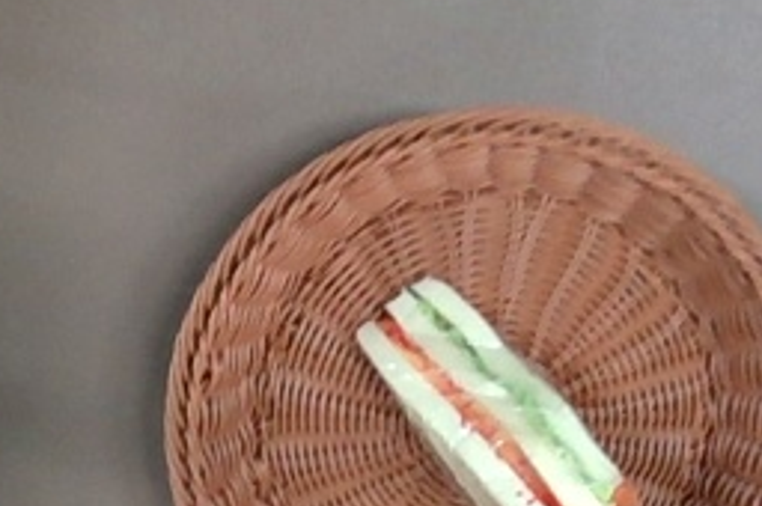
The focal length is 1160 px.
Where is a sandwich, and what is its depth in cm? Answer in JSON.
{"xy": [549, 492], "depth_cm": 45.8}
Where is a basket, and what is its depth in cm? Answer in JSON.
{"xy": [608, 260], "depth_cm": 53.7}
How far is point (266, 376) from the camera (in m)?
0.561
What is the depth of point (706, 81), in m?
0.526
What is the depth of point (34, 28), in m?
0.536
